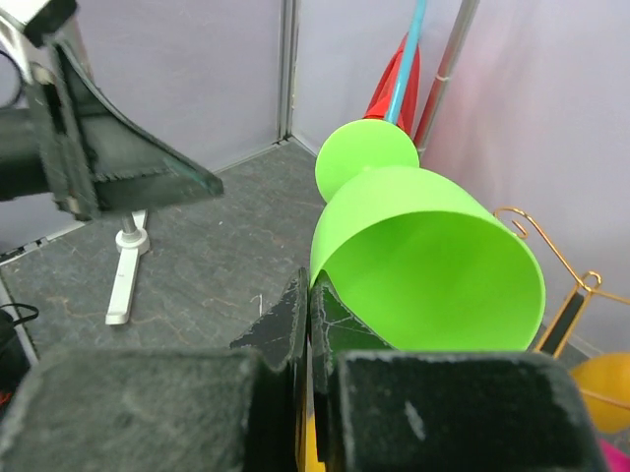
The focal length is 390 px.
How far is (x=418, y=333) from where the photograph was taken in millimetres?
173

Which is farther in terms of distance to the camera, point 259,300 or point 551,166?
point 259,300

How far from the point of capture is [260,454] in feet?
0.124

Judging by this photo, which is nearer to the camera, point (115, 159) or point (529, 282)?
point (529, 282)

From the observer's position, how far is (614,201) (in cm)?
54.3

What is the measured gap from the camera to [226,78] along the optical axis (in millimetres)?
872

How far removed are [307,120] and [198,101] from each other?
0.283m

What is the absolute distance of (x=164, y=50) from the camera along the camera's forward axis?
0.741 metres

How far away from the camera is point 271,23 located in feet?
2.822

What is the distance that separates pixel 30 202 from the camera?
727 mm

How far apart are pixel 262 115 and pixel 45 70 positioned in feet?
2.653

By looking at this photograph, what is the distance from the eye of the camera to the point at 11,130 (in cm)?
23.1

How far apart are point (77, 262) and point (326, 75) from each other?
0.650 metres

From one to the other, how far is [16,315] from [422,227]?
694mm

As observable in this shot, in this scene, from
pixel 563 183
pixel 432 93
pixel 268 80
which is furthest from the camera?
pixel 268 80

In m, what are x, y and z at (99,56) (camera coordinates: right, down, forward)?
(-0.378, -0.318, 0.668)

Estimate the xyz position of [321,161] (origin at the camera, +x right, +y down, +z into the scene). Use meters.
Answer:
(0.005, -0.053, 0.270)

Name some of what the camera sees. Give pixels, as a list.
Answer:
- glass (433,265)
